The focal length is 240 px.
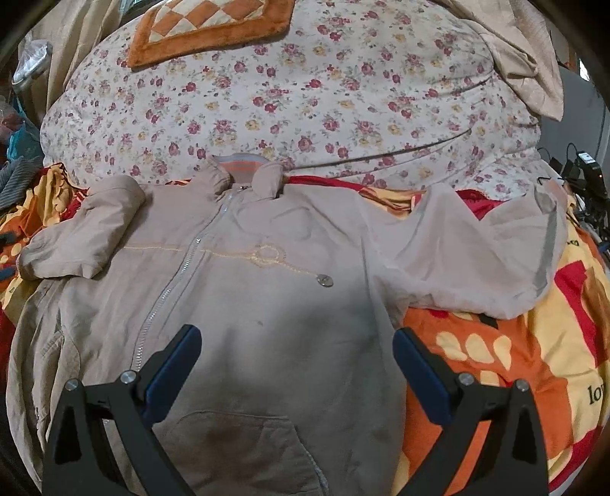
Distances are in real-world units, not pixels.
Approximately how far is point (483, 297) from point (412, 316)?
0.082 meters

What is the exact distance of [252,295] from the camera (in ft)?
0.625

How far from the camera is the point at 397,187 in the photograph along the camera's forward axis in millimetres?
395

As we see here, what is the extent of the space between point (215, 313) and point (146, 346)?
66 mm

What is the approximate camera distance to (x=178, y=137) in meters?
0.380

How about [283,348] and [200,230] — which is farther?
[200,230]

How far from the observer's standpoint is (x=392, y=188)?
0.396 m

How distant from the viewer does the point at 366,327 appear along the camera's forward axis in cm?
16.8

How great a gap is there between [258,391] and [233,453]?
0.045m

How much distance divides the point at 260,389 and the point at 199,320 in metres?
0.076

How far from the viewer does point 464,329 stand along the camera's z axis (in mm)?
169

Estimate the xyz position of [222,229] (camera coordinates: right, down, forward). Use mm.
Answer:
(-87, -38, 273)

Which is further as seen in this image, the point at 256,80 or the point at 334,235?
the point at 256,80

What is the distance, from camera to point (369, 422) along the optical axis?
0.384 ft

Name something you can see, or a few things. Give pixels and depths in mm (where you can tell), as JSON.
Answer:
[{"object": "big floral duvet", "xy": [305, 95], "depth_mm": 363}, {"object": "orange checked mat", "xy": [206, 27]}, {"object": "large beige zip-up jacket", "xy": [259, 305], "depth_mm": 180}]

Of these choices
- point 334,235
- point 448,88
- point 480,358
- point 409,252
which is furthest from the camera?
point 448,88

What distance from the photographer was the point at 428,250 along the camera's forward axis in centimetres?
22.0

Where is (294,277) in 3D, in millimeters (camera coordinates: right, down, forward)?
(-1, 15, 208)
